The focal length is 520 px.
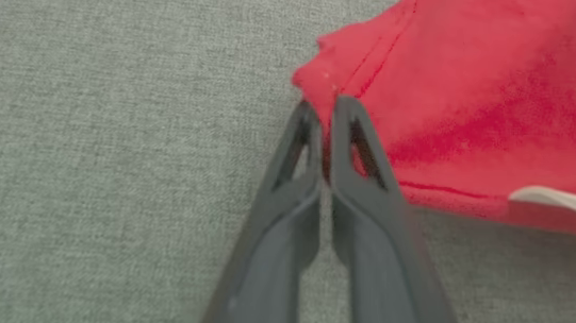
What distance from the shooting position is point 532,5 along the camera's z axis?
154 millimetres

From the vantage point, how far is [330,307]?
0.131 m

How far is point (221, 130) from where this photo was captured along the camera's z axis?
15.6cm

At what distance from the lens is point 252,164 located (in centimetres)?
15.1

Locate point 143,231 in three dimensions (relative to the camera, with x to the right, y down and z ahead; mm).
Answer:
(-36, 17, 138)

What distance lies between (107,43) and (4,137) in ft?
0.143

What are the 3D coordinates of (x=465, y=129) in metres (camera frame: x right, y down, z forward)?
(0.049, -0.009, 0.143)

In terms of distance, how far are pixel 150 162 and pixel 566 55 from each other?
13.3cm

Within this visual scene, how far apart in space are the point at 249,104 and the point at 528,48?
8.7 cm

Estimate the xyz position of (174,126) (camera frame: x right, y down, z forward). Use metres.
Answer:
(-0.034, -0.010, 0.155)

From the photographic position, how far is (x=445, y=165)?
140 mm

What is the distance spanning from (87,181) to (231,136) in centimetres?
4.0

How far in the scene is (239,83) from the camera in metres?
0.167

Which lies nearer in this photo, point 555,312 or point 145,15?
point 555,312

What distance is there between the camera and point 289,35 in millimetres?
184

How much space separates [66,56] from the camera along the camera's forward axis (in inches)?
6.48

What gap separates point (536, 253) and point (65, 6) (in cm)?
16.9

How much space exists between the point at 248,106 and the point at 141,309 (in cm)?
6.4

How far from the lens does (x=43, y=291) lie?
5.05 inches

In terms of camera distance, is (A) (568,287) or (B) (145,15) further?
(B) (145,15)

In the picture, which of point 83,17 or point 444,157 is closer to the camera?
point 444,157
